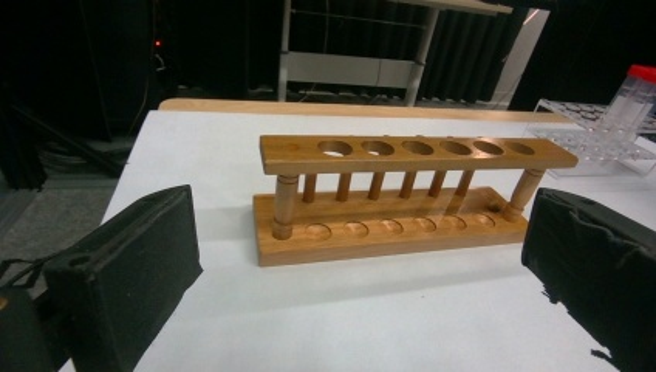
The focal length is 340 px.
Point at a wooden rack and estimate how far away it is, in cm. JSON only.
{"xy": [345, 223], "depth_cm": 26.4}
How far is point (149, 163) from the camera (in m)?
0.320
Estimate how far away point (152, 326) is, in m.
0.069
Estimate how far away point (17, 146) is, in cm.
109.4
